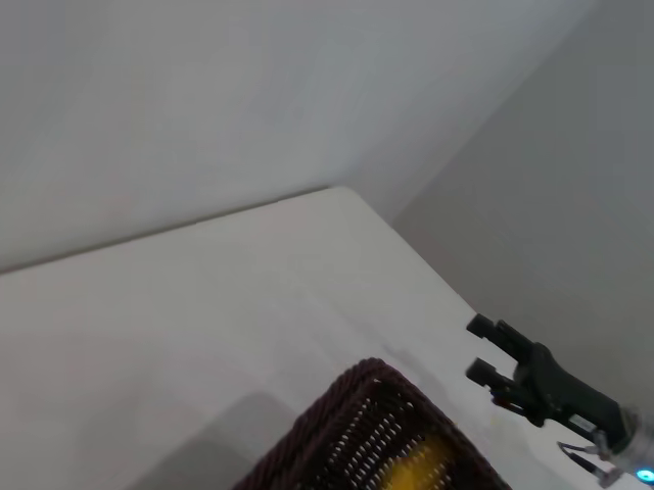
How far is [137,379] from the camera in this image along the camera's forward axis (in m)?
0.41

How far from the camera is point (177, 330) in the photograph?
0.45 meters

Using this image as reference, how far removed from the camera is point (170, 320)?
0.46 metres

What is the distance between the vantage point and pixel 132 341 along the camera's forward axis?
42.3 cm

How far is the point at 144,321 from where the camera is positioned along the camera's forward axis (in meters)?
0.44

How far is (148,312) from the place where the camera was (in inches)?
17.61

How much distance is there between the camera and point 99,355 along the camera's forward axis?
1.315 ft
